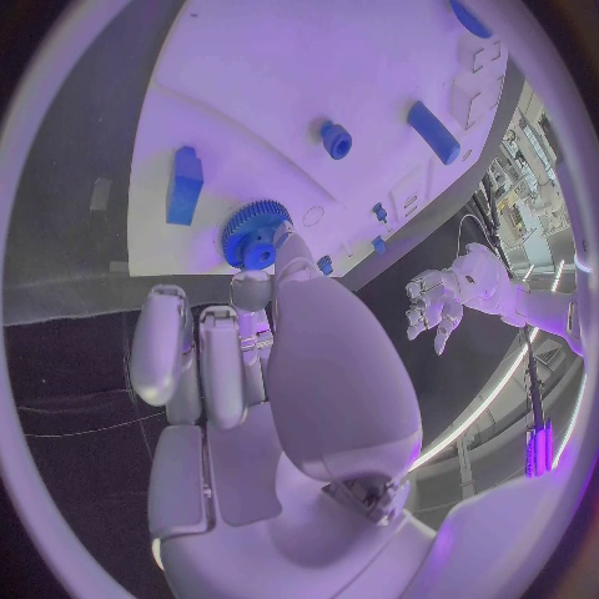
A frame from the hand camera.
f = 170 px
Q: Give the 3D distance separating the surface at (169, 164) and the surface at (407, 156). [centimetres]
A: Straight line: 19.9 centimetres.
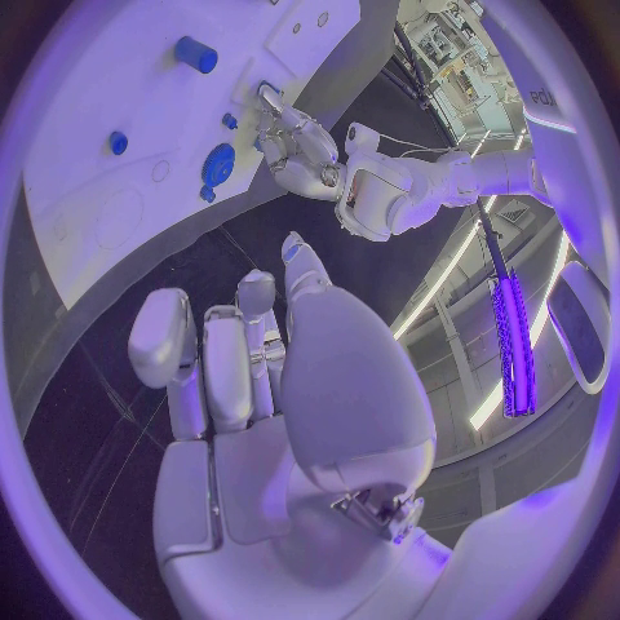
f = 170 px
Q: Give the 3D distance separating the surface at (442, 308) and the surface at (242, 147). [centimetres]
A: Straight line: 304.8 centimetres.
